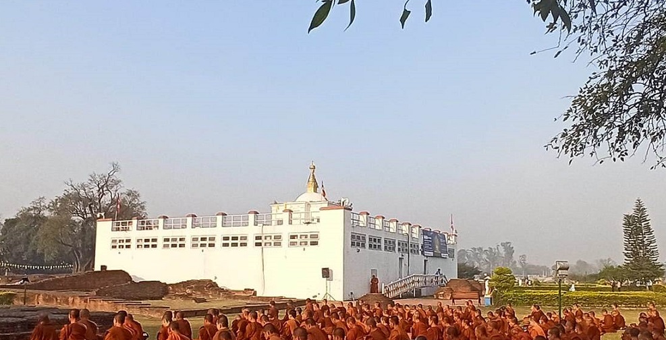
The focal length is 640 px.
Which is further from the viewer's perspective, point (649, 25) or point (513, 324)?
point (513, 324)

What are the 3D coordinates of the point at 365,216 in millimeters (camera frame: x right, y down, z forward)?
(1604, 2379, 32901)

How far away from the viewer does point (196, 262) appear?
113 ft

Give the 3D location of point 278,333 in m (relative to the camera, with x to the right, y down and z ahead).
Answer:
(-0.95, 2.82, 10.86)

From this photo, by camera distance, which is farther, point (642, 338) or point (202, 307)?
point (202, 307)

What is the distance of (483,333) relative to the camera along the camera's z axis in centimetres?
1194

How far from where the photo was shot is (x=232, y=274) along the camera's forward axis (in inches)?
1307

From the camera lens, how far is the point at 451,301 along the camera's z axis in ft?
102

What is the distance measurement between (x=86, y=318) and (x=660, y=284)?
41228mm

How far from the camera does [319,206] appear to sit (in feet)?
126

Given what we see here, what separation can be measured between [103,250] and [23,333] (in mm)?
26851

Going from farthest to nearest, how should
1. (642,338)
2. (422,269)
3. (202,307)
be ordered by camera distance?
(422,269), (202,307), (642,338)

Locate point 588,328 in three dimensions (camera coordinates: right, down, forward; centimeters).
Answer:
(517, 325, 1352)

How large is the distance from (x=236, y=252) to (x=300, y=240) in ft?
12.7

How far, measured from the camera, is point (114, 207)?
48.0 meters

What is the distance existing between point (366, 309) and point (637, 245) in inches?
1531

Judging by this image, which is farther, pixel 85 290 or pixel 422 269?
pixel 422 269

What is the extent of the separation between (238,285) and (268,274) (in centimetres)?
196

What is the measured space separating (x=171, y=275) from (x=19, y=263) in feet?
79.2

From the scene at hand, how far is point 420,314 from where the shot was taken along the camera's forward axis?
13.7m

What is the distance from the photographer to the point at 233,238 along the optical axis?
33.5 meters

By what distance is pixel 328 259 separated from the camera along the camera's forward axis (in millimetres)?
30513

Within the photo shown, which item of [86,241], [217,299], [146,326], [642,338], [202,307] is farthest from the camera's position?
[86,241]
